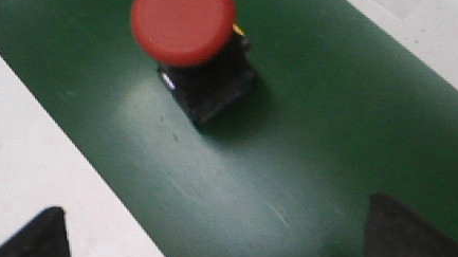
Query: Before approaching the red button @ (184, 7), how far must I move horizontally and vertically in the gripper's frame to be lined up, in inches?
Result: 0.5 inches left and 1.5 inches up
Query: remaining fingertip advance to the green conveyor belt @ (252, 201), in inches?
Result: about 4.1 inches
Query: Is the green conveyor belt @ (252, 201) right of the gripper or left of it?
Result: right
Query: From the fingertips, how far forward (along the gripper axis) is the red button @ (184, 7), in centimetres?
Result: about 7.7 centimetres
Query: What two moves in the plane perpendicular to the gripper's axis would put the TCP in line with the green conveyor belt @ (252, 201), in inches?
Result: 0.5 inches right and 2.1 inches down
